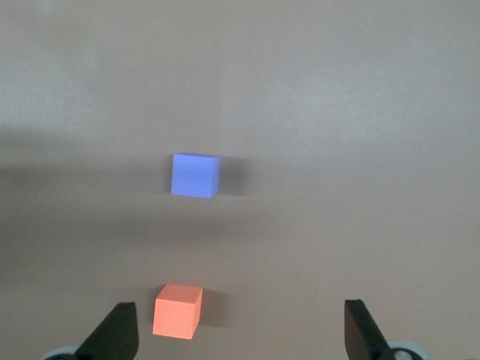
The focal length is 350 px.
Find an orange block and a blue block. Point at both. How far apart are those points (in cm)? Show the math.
Orange block: at (178, 303), depth: about 54.4 cm
Blue block: at (196, 172), depth: about 51.5 cm
Difference across the image: about 20.4 cm
Depth difference = 54.4 - 51.5 = 2.9 cm
Straight-line distance = sqrt(difference across the image^2 + depth difference^2) = sqrt(20.4^2 + 2.9^2) = 20.6 cm
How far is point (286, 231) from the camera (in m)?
0.584
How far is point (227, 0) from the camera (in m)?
0.541
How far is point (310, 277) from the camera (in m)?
0.593
